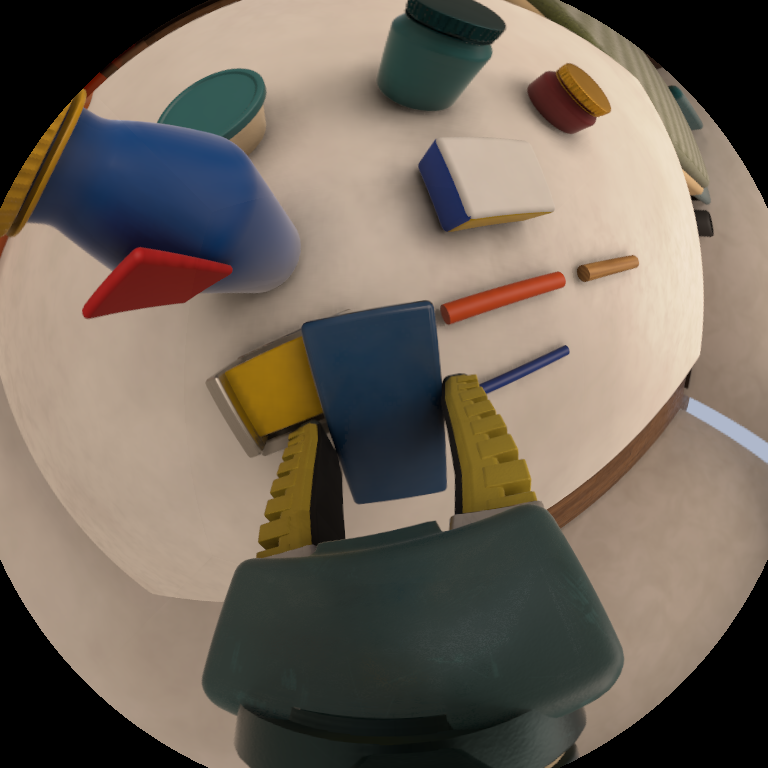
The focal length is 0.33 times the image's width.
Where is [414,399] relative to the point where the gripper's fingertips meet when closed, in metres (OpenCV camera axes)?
(0.014, -0.014, -0.007)

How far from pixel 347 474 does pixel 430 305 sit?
109mm

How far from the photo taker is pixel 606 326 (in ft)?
0.801

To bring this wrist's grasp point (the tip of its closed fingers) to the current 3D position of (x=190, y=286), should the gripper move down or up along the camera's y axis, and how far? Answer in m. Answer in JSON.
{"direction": "up", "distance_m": 0.054}

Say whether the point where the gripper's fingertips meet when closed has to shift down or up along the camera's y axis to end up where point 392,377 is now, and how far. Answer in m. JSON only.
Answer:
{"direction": "up", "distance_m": 0.026}

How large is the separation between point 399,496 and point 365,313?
119mm

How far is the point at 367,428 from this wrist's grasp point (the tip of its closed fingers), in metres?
0.011

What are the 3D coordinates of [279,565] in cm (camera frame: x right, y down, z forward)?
(-2.4, 4.2, 4.5)

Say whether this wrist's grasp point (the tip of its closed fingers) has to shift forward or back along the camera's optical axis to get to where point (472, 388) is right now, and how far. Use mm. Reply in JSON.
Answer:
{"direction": "back", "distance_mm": 26}

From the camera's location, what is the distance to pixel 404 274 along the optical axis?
190 mm

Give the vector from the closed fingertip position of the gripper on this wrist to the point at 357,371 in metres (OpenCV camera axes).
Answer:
(-0.014, -0.029, -0.014)

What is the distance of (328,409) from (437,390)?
0.190ft

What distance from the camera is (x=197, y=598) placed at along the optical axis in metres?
0.318

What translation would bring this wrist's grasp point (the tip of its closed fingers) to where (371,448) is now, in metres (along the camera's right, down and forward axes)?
(-0.009, 0.015, 0.004)

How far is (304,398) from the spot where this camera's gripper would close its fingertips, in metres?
0.054

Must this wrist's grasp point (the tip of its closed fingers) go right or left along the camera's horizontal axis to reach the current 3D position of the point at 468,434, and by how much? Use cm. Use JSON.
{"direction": "right", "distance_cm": 2.8}

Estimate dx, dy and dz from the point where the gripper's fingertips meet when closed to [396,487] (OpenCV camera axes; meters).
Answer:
(0.007, 0.045, 0.018)

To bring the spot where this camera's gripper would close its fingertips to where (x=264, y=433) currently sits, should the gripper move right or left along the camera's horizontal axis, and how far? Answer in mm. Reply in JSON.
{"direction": "left", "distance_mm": 81}

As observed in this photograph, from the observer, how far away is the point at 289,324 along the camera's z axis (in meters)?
0.189

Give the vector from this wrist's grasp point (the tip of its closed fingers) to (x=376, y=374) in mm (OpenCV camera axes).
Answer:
(-5, -27, -13)
